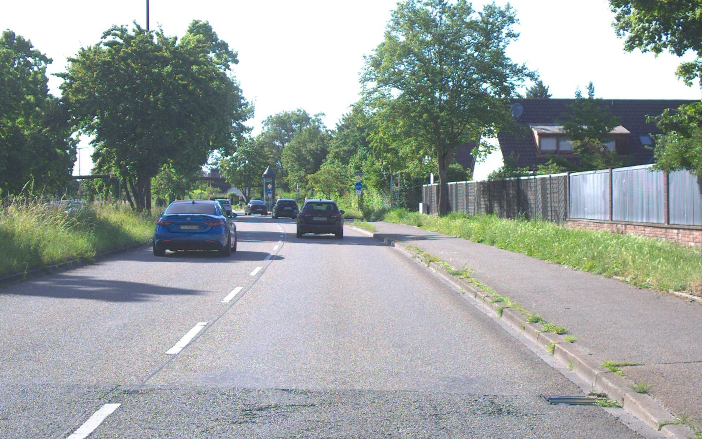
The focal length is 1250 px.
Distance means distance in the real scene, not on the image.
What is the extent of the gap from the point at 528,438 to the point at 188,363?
4.29m

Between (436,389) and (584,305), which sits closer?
(436,389)

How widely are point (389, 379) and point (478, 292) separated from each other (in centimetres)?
1002

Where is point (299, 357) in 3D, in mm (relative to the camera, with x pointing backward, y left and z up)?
(-12237, 484, -1385)

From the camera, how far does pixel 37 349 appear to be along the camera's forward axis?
1262cm

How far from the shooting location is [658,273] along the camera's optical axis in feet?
64.8

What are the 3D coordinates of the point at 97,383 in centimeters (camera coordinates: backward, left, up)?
(-1041, 209, -139)

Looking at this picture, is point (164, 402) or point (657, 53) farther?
point (657, 53)

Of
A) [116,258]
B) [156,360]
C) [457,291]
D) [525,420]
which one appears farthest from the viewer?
[116,258]

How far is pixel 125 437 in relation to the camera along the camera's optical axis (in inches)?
316

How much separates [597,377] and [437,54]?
48.5m

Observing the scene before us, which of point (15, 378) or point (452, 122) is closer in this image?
point (15, 378)

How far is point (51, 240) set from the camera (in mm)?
26092

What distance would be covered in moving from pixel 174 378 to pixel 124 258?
65.0 ft

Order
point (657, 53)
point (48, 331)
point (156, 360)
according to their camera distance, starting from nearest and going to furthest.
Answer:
point (156, 360), point (48, 331), point (657, 53)

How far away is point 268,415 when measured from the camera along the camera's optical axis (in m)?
8.93

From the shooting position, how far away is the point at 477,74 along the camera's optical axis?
57.6 meters

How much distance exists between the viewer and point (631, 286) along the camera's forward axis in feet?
65.6

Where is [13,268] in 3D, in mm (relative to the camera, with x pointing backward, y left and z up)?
(-20699, 5533, -880)

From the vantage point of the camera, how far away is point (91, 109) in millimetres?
50610

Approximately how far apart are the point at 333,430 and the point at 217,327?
659 centimetres

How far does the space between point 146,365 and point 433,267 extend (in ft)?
57.6

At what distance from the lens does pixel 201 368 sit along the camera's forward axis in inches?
447
